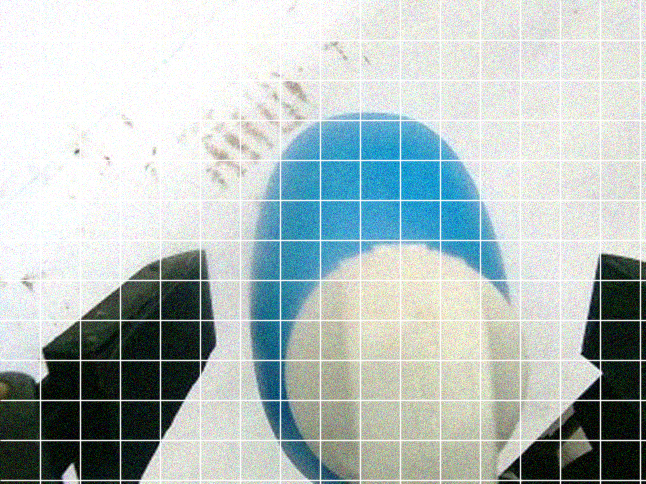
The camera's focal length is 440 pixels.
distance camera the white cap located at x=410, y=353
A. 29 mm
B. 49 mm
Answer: B.
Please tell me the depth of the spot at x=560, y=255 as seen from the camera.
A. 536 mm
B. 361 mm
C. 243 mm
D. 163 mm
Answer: C.
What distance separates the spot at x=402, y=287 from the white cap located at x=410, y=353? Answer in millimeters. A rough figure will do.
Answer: 9 mm
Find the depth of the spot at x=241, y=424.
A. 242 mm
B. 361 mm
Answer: A.
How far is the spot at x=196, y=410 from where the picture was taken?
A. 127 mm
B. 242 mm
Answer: B.
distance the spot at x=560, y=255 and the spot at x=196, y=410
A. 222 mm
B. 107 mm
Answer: A.
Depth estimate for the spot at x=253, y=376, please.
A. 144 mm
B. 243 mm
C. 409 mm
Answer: B.
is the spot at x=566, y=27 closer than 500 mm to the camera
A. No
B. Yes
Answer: B.
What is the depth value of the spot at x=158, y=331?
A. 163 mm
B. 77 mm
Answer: B.
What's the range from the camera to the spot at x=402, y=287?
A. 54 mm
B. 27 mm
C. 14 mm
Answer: A.
